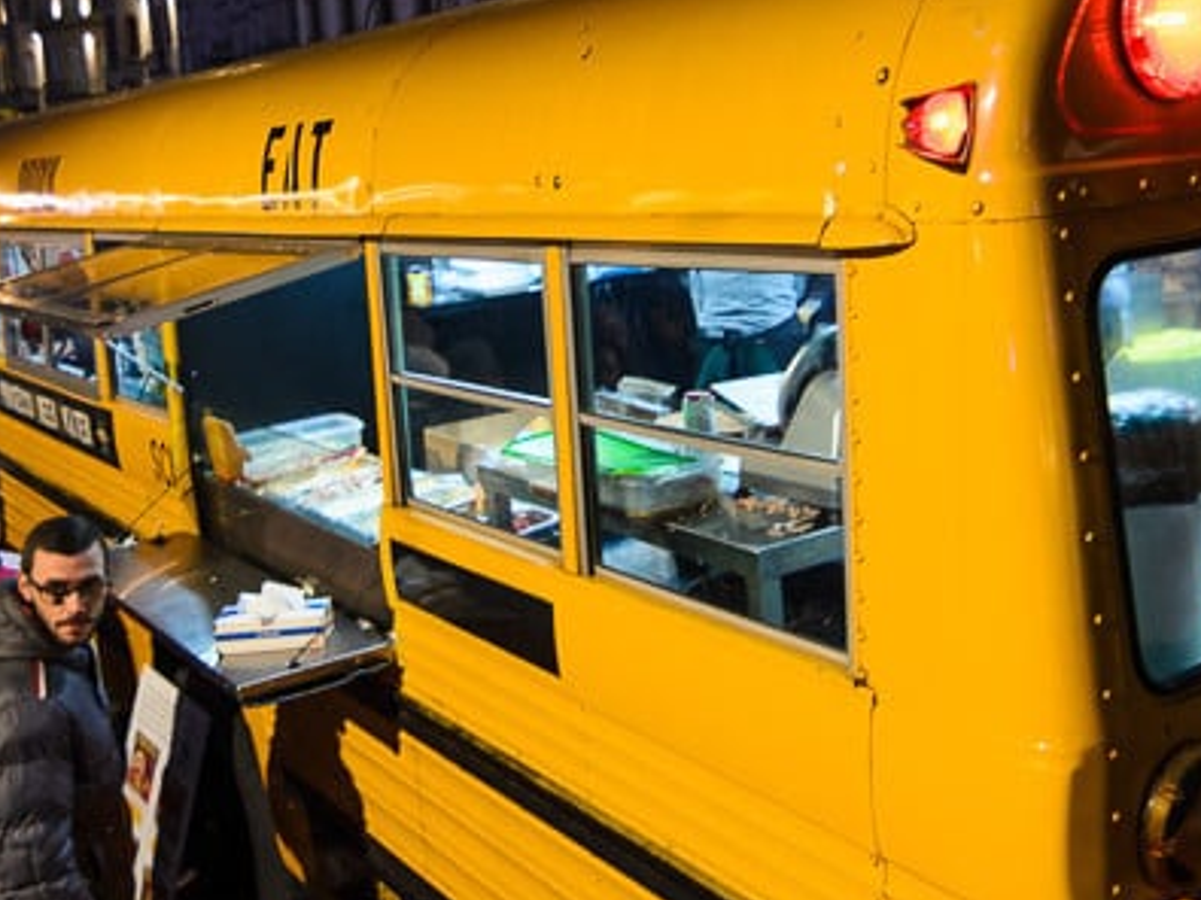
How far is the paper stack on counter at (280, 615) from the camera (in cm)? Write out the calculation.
Edge pixels: (213, 622), (332, 614)
Physical size ≈ 31.0 cm
Apparent size = √((332 − 213)² + (622 − 614)²) = 119 px
Focal length ≈ 1520 px
Distance from the camera = focal length × physical size / apparent size = 1520 × 31.0 / 119 = 396.0 cm
